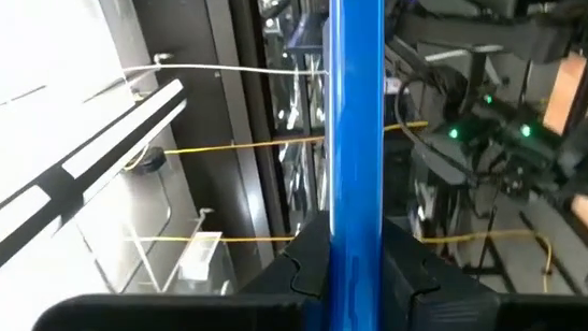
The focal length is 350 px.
**closer to camera: point (353, 128) or point (247, 95)?
(A) point (247, 95) (B) point (353, 128)**
(B) point (353, 128)

**Roughly how far is point (174, 82) from point (225, 265) in the actual scene?
(A) 4.4 ft (B) 2.2 ft (C) 8.9 ft (D) 17.8 ft**
(C) 8.9 ft

**Estimate the distance between the camera and point (225, 265).
(A) 25.7 ft (B) 14.5 ft**
(B) 14.5 ft

**distance from camera to point (442, 73)?
(A) 1.5 ft (B) 0.8 ft**
(A) 1.5 ft

**What distance is there between point (71, 134) and point (442, 73)?
(A) 9.2 ft (B) 23.8 ft (C) 14.8 ft (D) 5.8 ft**
(A) 9.2 ft

**Guess how far point (174, 82) is from the lens.
(A) 3.6 ft (B) 1.7 ft (C) 0.8 ft (D) 8.0 ft**
(D) 8.0 ft

**Report the point-to-point distance between point (353, 128) and point (214, 178).
(A) 14.1 ft (B) 9.0 ft**
(A) 14.1 ft

